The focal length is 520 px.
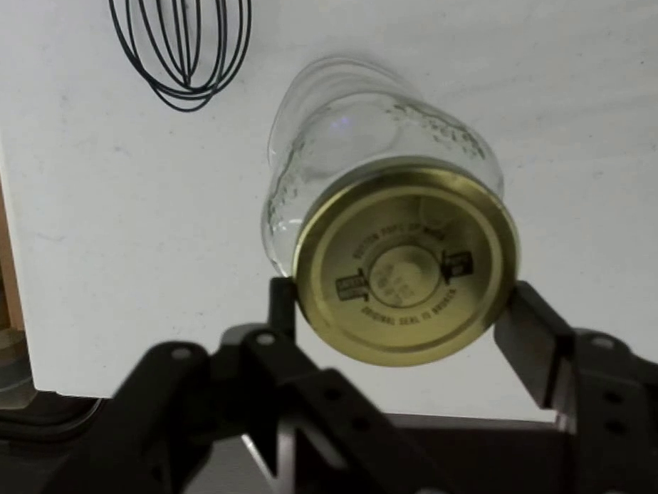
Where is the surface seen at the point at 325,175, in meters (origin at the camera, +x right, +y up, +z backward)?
(-0.001, 0.022, -0.157)

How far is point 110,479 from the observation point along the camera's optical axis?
0.079 m

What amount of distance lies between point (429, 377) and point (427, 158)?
28.3cm

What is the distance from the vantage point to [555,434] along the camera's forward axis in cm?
9.8

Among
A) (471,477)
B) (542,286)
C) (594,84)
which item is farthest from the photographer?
(542,286)

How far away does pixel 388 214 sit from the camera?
0.145 m

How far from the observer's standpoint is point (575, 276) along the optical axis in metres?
0.362

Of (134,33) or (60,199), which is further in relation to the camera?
(60,199)

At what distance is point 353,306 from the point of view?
0.509ft

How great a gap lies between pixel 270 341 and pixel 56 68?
0.811 ft

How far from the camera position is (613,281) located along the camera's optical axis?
1.198 ft

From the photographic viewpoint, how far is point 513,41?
29.3 centimetres

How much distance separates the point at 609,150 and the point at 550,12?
0.301 ft

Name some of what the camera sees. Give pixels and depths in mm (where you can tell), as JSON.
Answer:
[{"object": "lid", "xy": [402, 275], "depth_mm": 152}, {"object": "bottle", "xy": [379, 127]}]

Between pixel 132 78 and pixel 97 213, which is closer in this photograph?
pixel 132 78

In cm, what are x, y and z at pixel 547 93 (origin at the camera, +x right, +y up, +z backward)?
(12.5, 8.9, -30.6)

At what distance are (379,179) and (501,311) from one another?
0.181ft

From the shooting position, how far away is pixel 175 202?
1.058 feet
